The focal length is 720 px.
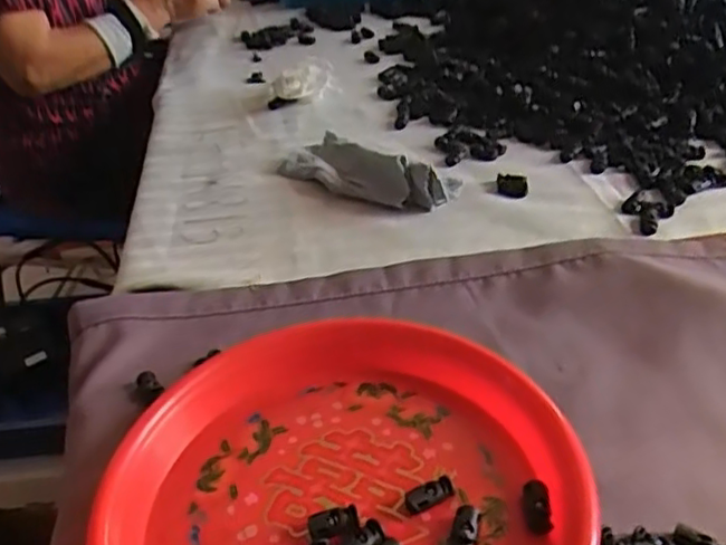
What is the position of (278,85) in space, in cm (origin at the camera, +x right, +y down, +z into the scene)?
(-9.8, -21.8, 83.7)

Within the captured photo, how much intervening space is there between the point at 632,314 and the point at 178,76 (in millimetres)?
723

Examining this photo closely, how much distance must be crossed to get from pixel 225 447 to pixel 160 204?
1.062 feet

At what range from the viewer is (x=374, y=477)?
414 mm

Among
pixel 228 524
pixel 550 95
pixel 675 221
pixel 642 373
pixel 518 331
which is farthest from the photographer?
pixel 550 95

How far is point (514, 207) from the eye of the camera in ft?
2.109

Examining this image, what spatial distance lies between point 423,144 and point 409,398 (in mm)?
361

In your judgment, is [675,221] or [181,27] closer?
[675,221]

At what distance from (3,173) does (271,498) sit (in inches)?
35.47

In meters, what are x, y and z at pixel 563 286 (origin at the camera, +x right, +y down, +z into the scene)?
(0.149, 0.010, 0.534)

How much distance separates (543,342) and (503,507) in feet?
0.452

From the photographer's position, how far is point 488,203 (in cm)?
65.0

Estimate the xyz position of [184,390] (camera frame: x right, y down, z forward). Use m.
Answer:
(-0.111, 0.074, 0.449)

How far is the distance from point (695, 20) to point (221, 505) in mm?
708

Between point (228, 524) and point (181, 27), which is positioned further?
point (181, 27)

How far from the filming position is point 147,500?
0.395 metres

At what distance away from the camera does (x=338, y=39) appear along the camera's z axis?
1059 mm

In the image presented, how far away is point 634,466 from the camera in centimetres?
41.0

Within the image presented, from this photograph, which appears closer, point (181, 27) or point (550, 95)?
point (550, 95)

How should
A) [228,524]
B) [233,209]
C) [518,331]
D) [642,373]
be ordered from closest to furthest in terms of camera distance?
1. [228,524]
2. [642,373]
3. [518,331]
4. [233,209]

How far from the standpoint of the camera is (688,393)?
1.461 feet

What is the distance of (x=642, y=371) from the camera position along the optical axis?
46.0 cm

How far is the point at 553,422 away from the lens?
1.330ft
